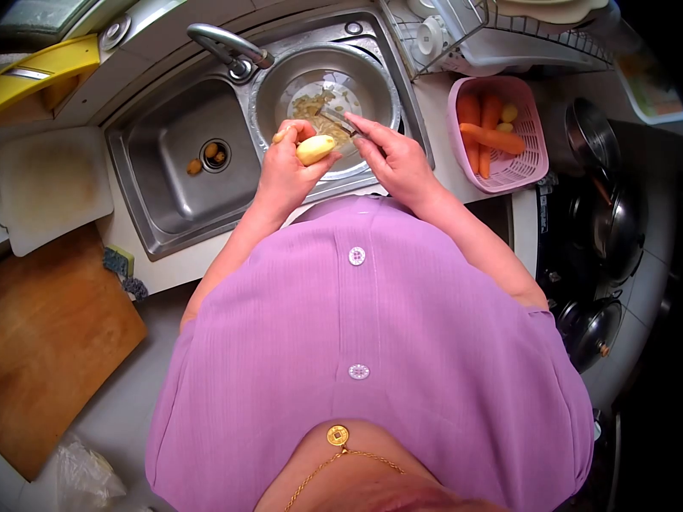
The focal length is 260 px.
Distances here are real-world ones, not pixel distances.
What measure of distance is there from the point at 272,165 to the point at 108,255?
64.4 centimetres

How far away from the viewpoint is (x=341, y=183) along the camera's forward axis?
56.5 cm

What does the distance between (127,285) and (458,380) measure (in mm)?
766

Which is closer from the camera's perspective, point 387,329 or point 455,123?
point 387,329

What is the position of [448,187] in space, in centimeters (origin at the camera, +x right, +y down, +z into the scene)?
(23.9, -15.5, 53.7)

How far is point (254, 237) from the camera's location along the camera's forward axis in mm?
307

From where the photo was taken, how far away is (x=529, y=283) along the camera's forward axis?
28.2cm

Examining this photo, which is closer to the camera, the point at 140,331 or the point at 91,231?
the point at 91,231

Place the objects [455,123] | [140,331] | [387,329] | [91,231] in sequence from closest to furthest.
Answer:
1. [387,329]
2. [455,123]
3. [91,231]
4. [140,331]

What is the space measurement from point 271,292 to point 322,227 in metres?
0.071

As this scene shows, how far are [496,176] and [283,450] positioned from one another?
62.3 cm

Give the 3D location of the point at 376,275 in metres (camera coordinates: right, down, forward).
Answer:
(0.028, 0.016, 0.206)

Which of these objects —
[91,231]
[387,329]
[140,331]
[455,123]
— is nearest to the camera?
[387,329]

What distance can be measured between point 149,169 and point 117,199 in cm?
13.5

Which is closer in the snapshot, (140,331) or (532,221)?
(532,221)

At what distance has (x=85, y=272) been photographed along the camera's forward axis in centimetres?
46.2

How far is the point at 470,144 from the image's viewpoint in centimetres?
46.4

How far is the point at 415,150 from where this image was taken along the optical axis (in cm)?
28.2

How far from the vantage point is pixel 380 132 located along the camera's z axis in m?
0.276

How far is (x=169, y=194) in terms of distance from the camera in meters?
0.654

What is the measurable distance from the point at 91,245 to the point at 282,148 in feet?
2.257

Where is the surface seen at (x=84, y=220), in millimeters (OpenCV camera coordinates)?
(-682, -114, 442)

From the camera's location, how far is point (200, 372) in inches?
6.59
